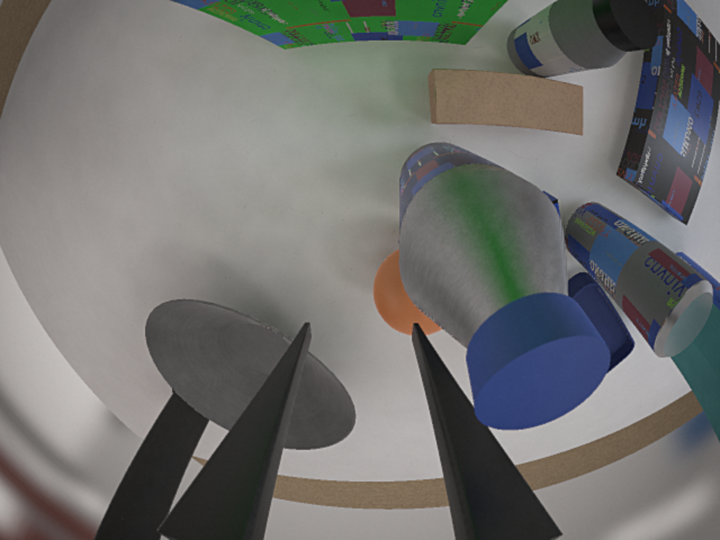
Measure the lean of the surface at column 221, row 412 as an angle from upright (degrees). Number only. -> 48
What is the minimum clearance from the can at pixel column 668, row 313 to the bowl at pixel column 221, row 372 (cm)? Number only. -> 21.1
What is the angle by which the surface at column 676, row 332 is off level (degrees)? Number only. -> 1
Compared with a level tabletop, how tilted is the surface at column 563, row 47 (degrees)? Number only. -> 90
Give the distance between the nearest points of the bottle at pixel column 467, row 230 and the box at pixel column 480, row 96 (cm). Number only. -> 1.3
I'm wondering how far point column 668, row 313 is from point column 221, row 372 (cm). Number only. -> 42.0
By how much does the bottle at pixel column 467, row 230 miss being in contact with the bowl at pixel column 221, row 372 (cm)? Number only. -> 11.1
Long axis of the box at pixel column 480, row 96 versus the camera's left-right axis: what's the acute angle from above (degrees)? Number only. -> 6
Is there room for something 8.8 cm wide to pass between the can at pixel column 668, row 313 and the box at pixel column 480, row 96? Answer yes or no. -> no
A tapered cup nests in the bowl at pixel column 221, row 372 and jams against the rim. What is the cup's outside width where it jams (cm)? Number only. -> 23.6
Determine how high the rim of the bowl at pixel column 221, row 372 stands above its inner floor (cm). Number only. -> 6.6
